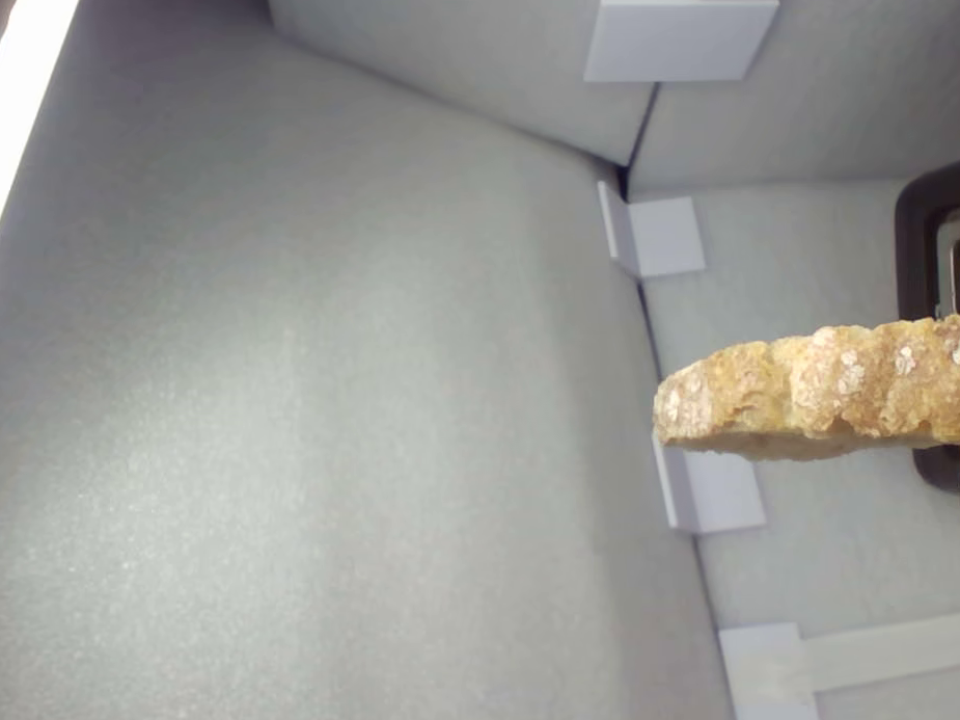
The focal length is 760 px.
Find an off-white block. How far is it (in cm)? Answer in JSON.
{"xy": [669, 38], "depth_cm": 59.7}
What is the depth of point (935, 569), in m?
0.68
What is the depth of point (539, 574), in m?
0.53
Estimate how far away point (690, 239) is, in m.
0.76
